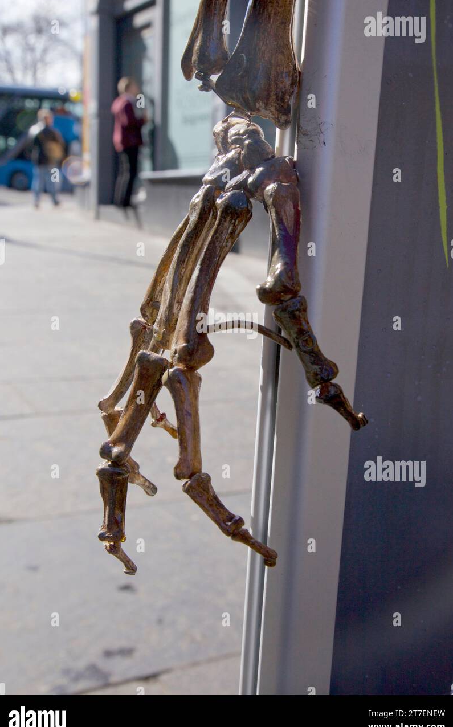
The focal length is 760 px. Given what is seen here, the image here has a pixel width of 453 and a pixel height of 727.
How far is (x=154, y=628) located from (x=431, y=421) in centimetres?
140

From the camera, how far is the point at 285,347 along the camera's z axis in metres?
1.17

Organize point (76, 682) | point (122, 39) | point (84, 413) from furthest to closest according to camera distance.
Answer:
1. point (122, 39)
2. point (84, 413)
3. point (76, 682)

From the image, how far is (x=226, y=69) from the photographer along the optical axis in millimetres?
1123

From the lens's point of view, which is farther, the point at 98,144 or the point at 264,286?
the point at 98,144

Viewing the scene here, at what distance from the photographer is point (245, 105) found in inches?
44.5

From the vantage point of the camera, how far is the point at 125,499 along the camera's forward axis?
112 cm

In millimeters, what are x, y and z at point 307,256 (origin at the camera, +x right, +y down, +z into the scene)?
(128, -168, 1193)

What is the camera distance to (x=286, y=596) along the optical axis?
51.8 inches

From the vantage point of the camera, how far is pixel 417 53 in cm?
119

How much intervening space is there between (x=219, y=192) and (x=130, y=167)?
976cm

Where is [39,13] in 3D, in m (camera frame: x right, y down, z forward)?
(-7.84, -14.62, 31.57)

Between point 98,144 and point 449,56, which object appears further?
point 98,144

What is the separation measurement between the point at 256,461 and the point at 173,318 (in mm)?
365

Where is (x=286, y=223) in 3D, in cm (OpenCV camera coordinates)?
(8, -19, 105)

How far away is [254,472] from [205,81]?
67 cm

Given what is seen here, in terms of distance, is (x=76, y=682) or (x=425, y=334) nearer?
(x=425, y=334)

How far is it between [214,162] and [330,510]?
2.01ft

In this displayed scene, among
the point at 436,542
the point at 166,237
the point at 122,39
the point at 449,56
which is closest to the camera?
the point at 449,56

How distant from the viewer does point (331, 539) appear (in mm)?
1322

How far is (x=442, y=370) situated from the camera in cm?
135

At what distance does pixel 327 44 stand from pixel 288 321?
437 mm

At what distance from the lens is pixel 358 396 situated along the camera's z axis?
130cm
